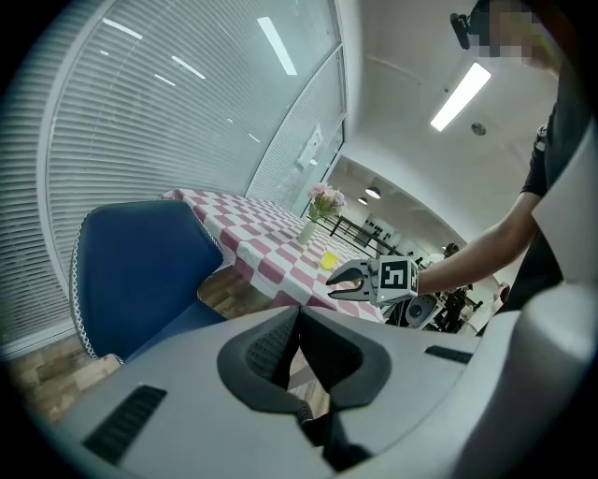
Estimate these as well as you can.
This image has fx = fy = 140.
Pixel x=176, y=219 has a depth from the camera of 30.4 cm.
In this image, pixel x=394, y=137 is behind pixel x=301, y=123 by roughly 133.6 cm.
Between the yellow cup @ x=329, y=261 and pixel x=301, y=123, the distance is 126.7 cm.
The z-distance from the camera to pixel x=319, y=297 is 39.4 cm.
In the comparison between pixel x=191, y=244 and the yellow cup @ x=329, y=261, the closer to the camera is pixel x=191, y=244.
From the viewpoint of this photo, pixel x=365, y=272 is 30.1 cm away.
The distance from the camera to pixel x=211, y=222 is 46.2 cm.
